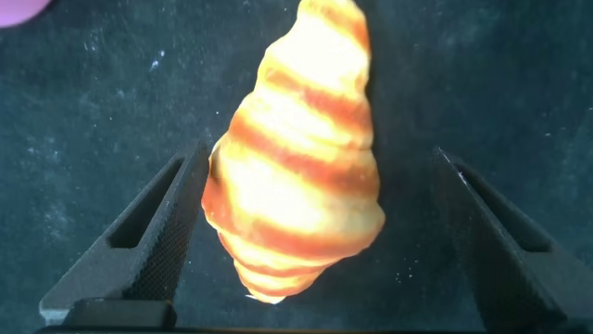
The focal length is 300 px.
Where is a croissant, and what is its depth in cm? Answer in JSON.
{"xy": [296, 158], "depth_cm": 11.1}
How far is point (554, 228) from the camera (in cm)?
16.3
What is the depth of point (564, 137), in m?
0.14
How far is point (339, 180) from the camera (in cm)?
11.5
